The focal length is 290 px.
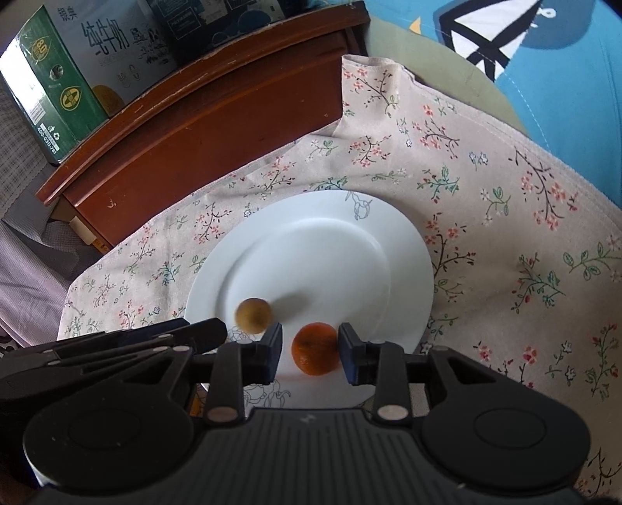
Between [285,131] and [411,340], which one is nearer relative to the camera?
[411,340]

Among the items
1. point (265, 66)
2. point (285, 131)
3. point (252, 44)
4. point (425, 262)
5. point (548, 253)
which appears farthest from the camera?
point (285, 131)

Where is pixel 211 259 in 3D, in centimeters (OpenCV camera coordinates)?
(-9.3, -0.2, 27.1)

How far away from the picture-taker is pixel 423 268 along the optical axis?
188 millimetres

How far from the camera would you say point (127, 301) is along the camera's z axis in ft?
1.01

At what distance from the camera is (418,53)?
0.617 ft

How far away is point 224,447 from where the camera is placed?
4.6 centimetres

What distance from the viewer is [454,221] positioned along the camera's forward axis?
0.711ft

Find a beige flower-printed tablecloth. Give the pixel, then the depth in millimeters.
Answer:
[486, 163], 175 millimeters

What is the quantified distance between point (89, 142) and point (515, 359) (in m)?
0.45

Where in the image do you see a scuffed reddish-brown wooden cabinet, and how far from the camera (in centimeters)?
[218,128], 31.2 centimeters

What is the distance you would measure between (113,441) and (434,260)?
0.22 metres

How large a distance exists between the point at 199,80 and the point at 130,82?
5.71 inches

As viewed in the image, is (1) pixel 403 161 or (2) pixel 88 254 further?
(2) pixel 88 254

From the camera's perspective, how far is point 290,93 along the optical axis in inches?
11.84

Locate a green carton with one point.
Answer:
[51,97]

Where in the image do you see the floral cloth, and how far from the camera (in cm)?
(505,233), 17.9 cm

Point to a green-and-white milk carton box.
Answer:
[78,74]

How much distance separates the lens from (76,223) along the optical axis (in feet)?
1.50

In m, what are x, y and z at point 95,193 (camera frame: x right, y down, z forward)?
(-0.294, -0.094, 0.317)

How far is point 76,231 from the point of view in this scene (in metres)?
0.47

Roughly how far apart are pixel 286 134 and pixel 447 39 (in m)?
0.24
